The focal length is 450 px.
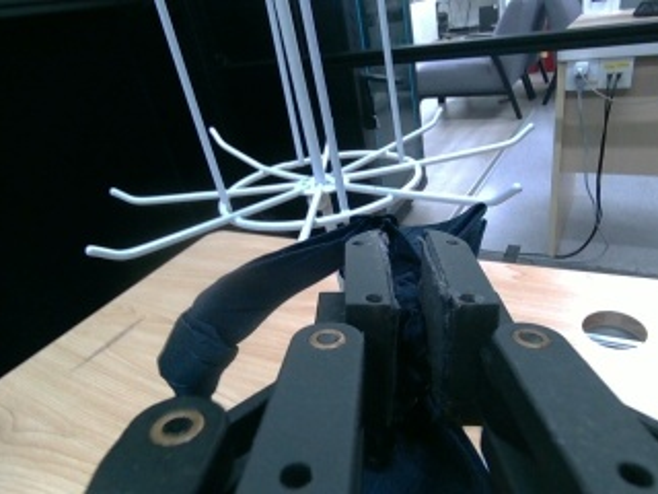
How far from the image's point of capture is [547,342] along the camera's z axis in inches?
2.65

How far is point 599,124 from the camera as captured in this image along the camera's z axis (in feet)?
4.061

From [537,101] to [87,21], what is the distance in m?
3.031

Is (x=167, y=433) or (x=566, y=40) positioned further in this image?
(x=566, y=40)

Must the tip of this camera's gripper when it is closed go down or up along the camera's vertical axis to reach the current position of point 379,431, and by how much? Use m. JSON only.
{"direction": "down", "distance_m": 0.028}

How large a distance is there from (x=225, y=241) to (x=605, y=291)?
49.0 centimetres

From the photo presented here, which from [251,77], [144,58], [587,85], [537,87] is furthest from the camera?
[537,87]

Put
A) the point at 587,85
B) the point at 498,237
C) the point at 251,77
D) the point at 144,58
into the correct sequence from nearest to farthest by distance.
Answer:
the point at 587,85
the point at 144,58
the point at 251,77
the point at 498,237

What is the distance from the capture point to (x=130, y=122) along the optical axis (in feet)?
4.220

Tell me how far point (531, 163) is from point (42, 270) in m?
2.178

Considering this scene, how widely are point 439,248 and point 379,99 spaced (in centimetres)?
156.8

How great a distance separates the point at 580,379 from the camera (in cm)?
5.9

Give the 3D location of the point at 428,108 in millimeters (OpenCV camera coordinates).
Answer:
(808, -1118, 3539)

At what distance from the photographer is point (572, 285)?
1.390 feet

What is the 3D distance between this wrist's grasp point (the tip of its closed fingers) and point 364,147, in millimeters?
1448

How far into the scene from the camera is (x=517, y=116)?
299.6cm

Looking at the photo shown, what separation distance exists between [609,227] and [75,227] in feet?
5.851

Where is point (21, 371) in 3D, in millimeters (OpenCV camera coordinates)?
(-316, 129, 489)

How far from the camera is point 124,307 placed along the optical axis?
0.557 meters

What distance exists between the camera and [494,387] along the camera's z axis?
0.227ft

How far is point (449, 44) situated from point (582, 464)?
1.101 meters

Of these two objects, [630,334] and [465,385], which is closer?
[465,385]

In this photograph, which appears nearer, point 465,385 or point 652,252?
point 465,385

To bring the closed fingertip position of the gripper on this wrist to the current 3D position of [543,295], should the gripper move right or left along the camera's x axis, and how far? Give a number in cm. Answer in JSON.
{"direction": "right", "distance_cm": 19.1}

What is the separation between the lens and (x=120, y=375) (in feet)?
1.475

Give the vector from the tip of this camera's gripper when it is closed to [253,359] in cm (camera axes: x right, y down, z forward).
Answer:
(-8.8, 9.9, 31.6)

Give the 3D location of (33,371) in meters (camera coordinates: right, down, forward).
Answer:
(-0.302, 0.128, 0.484)
